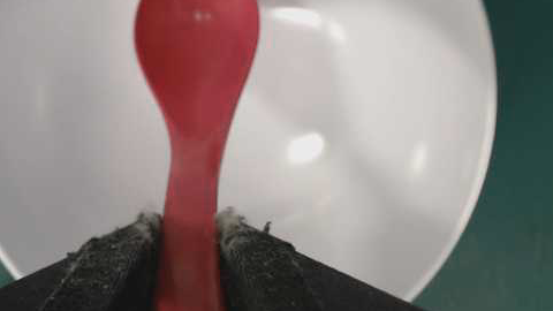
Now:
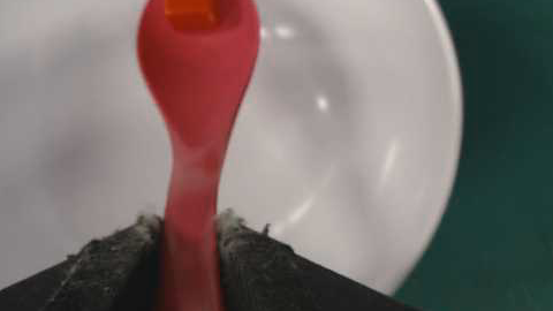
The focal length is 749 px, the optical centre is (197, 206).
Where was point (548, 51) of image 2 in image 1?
out of view
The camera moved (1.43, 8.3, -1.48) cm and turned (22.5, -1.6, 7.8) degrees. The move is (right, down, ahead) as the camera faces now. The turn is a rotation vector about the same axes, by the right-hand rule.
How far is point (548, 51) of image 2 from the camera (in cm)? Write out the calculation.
Same point in image 1: out of view, so can't triangulate
Depth ≈ 26.4 cm
